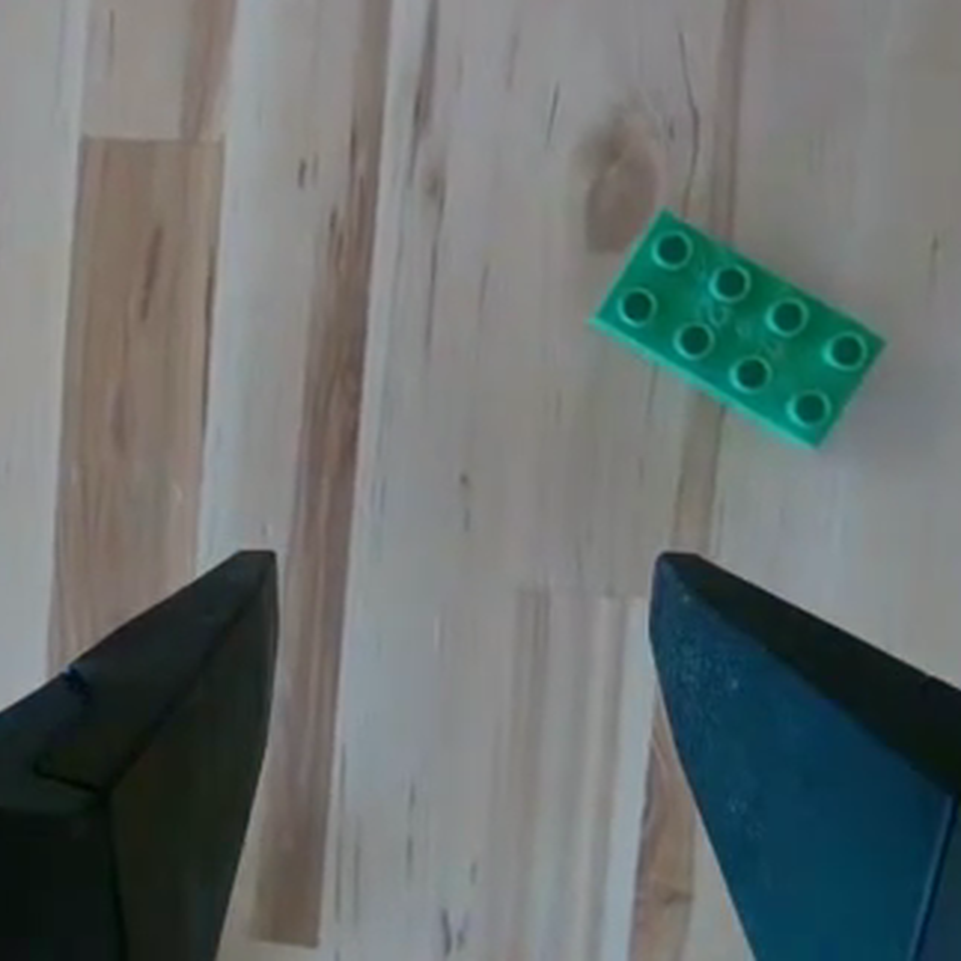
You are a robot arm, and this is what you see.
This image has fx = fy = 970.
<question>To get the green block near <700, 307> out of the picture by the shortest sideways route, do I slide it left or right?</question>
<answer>right</answer>
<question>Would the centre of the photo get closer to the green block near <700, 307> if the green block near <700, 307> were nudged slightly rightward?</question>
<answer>no</answer>
